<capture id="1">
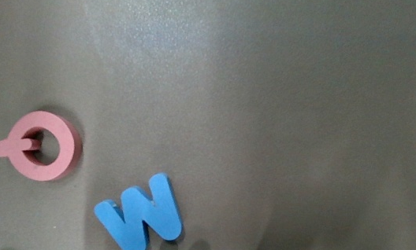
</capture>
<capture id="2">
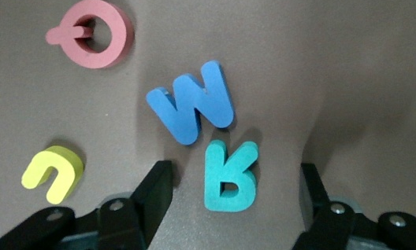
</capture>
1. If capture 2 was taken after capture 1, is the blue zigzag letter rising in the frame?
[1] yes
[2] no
1
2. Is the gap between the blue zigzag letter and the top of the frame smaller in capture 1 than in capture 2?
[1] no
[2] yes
1
